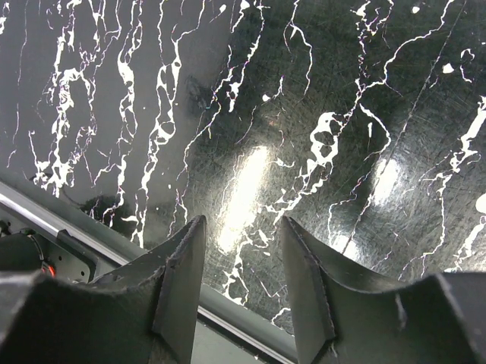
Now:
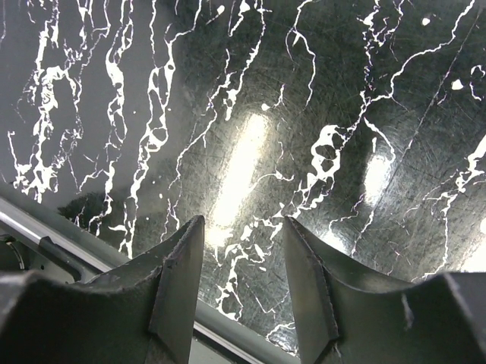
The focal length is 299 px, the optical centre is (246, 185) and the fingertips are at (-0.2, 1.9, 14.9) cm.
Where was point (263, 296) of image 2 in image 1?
[267, 281]
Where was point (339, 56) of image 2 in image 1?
[334, 46]
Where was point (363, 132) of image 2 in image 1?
[359, 117]
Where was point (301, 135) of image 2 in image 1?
[301, 123]
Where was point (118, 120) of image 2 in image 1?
[129, 116]
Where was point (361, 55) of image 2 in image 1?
[355, 45]
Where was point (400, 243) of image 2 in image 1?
[398, 224]
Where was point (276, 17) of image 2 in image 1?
[274, 13]
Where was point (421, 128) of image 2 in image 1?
[415, 111]
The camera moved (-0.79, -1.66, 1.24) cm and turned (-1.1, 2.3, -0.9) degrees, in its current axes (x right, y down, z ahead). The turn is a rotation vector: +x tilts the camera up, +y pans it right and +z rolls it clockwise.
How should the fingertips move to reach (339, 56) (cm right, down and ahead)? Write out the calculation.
Match in image 1: (334, 46)
Lens distortion: small
With the camera's turn undone = (334, 46) rotated by (1.1, -2.3, 0.9) degrees = (324, 42)
Parallax in x = 324 - 339 = -15 px
Pixels from centre = 324 - 246 = 78 px
Depth = (focal length · move right - pixels from centre · move ahead) / parallax = (299 · (-0.79) - 78 · 1.24) / (-15) = (-236.21 - 96.72) / (-15) = -332.93 / (-15) = 22.2 cm
Right of the camera ≈ 7.0 cm
Down from the camera ≈ -9.7 cm
From the fingertips = (right, down, depth) - fingertips = (7.0, -9.7, 22.2) - (-0.2, 1.9, 14.9) = (7.2, -11.6, 7.3) cm
Between the fingers? no
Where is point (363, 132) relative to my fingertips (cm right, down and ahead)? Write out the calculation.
Match in image 1: (359, 117)
Lens distortion: small
With the camera's turn undone = (359, 117) rotated by (1.1, -2.3, 0.9) degrees = (347, 114)
Parallax in y = 114 - 132 = -18 px
Pixels from centre = 114 - 185 = -71 px
Depth = (focal length · move down - pixels from centre · move ahead) / parallax = (299 · (-1.66) - (-71) · 1.24) / (-18) = (-496.34 - (-88.04)) / (-18) = -408.3 / (-18) = 22.7 cm
Right of the camera = (x - centre x) · depth / focal length = (363 - 246) · 22.7 / 299 = 8.9 cm
Down from the camera = (y - centre y) · depth / focal length = (132 - 185) · 22.7 / 299 = -4.0 cm
From the fingertips = (right, down, depth) - fingertips = (8.9, -4.0, 22.7) - (-0.2, 1.9, 14.9) = (9.1, -5.9, 7.8) cm
Between the fingers? no
